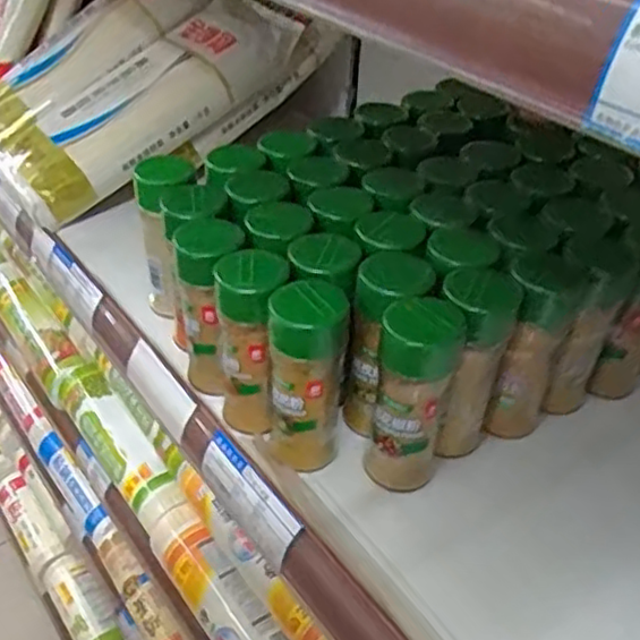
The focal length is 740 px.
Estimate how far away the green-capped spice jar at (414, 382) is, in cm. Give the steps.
Edges: (428, 296), (402, 493)
Real size ≈ 10.8 cm
Size in the image = √((428 - 402)² + (493 - 296)²) = 199 px
Depth = focal length · real size / size in the image = 740 · 10.8 / 199 = 40.2 cm
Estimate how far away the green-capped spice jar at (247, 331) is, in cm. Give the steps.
Edges: (254, 248), (231, 429)
Real size ≈ 10.5 cm
Size in the image = √((254 - 231)² + (429 - 248)²) = 182 px
Depth = focal length · real size / size in the image = 740 · 10.5 / 182 = 42.7 cm
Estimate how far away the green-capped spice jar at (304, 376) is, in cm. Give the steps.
Edges: (307, 279), (307, 473)
Real size ≈ 10.7 cm
Size in the image = 473 - 279 = 194 px
Depth = focal length · real size / size in the image = 740 · 10.7 / 194 = 40.8 cm
